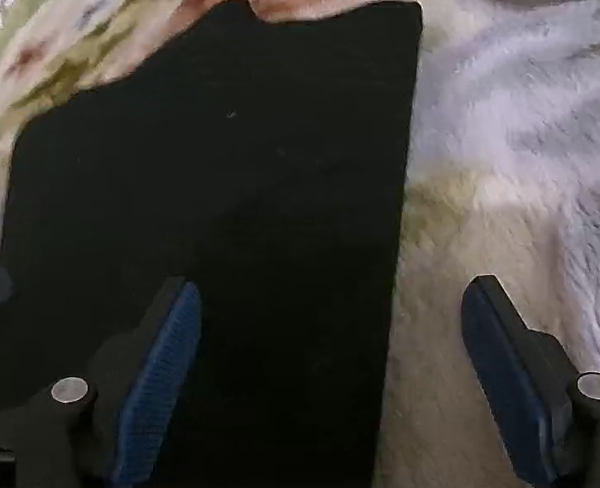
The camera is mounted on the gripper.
From the lens, point <407, 157> is about 6 in away.
The camera is separated from point <449, 335> by 5 in.
Measured from the camera, point <419, 226> is 5 in away.
Given point <51, 12> and point <592, 323>, the farther one from the lens is point <51, 12>.
The depth of point <554, 346> is 3 in.
From where the picture was taken, point <300, 83> is about 6 in away.
The segment joining point <51, 12> and point <300, 83> has a length of 16 in.
